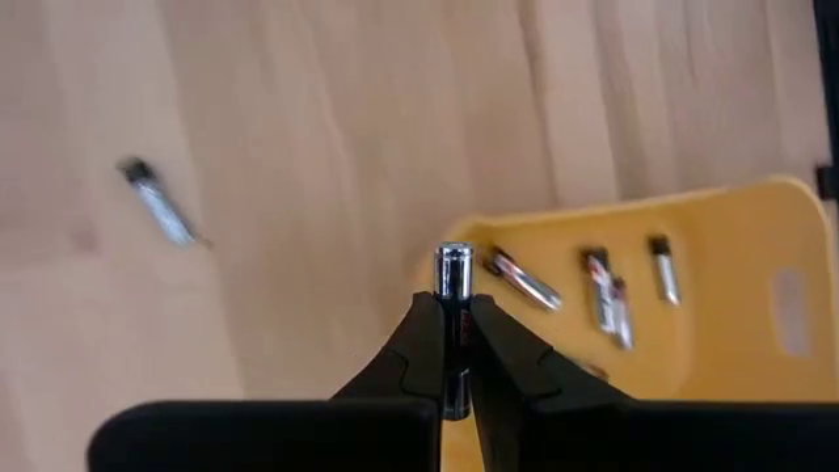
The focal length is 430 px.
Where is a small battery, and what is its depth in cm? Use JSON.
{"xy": [660, 244], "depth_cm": 26.8}
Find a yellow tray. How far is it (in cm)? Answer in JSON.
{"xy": [736, 346], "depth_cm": 26.0}
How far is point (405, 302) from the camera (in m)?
0.23
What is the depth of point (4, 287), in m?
0.19
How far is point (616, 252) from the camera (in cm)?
26.4
